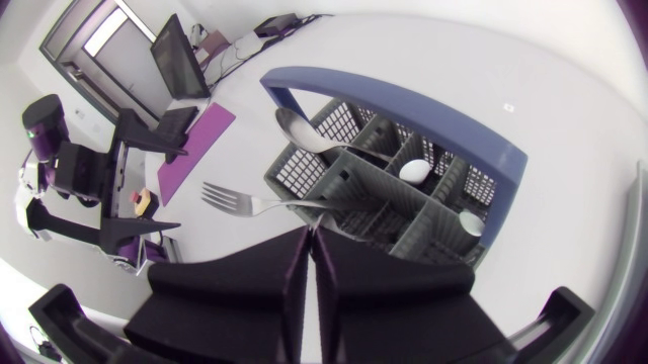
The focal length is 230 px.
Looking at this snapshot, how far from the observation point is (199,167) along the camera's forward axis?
575 mm

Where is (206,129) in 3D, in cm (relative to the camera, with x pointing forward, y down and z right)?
(67.6, -13.1, -35.0)

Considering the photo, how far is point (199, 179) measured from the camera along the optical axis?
1.793 ft

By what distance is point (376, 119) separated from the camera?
24.6 cm

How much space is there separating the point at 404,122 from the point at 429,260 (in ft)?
0.674

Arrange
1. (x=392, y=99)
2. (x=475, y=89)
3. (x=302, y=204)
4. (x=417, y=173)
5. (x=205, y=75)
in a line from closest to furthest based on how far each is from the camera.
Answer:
1. (x=392, y=99)
2. (x=417, y=173)
3. (x=302, y=204)
4. (x=475, y=89)
5. (x=205, y=75)

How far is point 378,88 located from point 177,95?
1314 millimetres

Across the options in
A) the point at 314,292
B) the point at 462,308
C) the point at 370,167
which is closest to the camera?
the point at 462,308

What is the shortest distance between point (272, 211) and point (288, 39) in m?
0.714

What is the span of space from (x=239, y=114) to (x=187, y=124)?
309 mm

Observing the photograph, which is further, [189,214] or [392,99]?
[189,214]

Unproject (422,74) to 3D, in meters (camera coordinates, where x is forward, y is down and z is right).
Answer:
(0.390, -0.190, 0.212)

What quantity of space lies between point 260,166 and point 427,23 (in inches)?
22.37

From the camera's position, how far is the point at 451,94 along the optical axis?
33.6cm

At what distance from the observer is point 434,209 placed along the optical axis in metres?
0.164

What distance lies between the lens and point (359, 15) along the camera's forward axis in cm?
65.7

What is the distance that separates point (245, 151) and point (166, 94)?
162.37 inches

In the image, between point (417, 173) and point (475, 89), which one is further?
point (475, 89)

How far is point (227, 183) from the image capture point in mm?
479

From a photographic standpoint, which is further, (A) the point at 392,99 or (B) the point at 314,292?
(B) the point at 314,292

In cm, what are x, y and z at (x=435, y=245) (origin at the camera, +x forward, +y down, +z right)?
(22.9, 8.6, 13.9)

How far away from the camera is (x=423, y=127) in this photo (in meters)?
0.088

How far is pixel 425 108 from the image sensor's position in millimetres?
90
